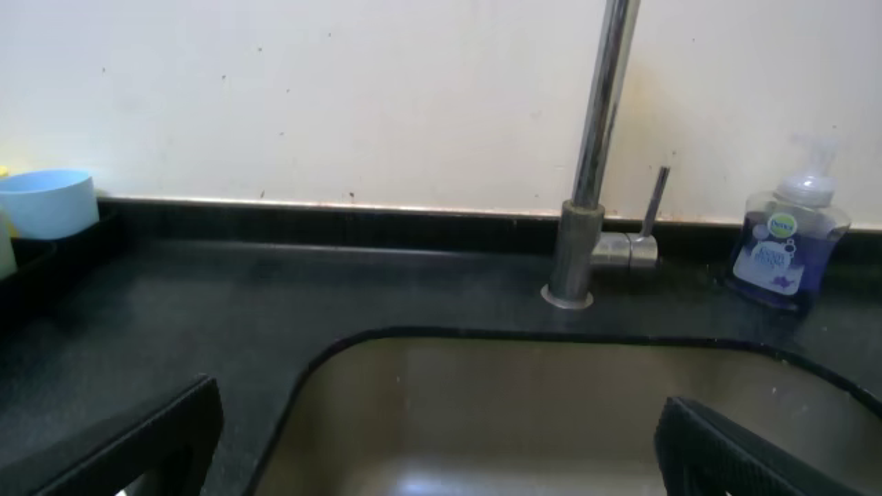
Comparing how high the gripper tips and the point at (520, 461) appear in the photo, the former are higher.
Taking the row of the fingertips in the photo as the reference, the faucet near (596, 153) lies above it.
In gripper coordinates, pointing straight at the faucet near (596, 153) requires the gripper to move down.
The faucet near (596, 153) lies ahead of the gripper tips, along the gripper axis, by 28.4 centimeters.
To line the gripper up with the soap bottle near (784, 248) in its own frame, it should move 31.3 centimeters right and 11.9 centimeters down.
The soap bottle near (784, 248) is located 44.7 centimeters from the end effector's fingertips.
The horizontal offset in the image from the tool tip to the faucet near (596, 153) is 12.0 centimeters right.
